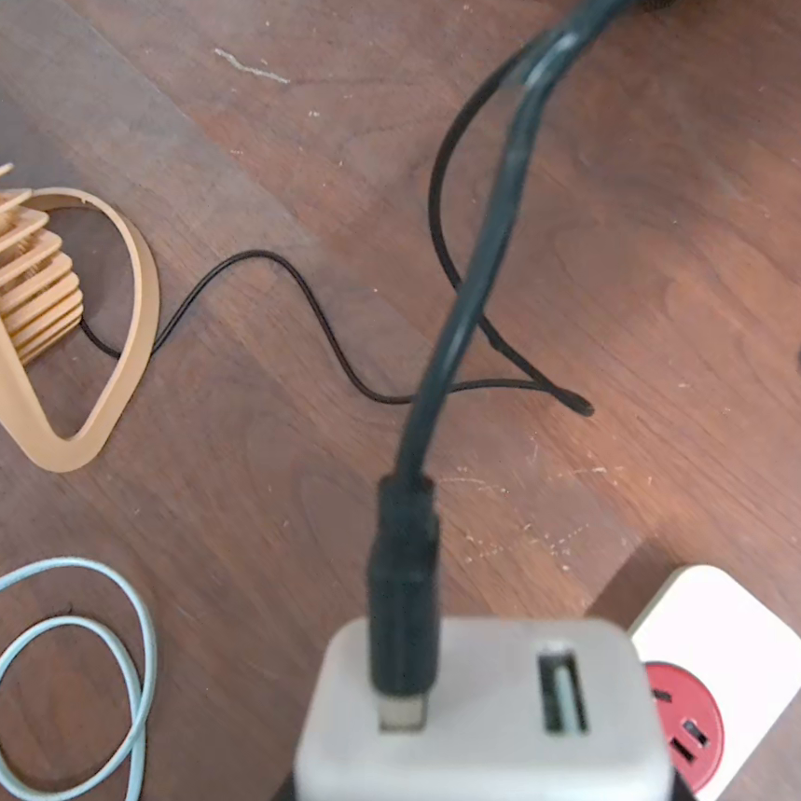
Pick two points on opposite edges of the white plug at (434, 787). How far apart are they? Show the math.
True size ≈ 3.9 cm
Endpoints: (296, 787), (670, 787)
Apparent size = 670 - 296 = 374 px
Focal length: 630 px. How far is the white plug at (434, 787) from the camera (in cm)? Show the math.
Depth = focal length · true size / apparent size = 630 · 3.9 / 374 = 6.6 cm
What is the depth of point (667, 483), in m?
0.237
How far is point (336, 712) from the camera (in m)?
0.070
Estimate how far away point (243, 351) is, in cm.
28.7
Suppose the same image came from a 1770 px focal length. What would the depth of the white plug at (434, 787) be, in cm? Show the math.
Depth = focal length · true size / apparent size = 1770 · 3.9 / 374 = 18.5 cm
